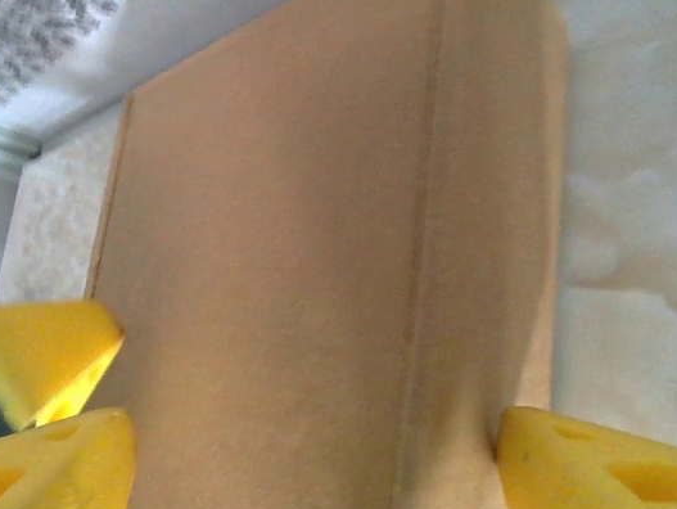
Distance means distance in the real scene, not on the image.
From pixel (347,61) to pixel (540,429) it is 8.4 cm.
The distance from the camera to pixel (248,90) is 13.9 cm.
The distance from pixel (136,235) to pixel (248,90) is 6.5 cm.
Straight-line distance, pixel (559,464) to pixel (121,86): 37.2 cm.
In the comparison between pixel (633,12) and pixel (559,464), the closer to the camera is pixel (559,464).
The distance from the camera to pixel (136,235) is 16.8 cm.
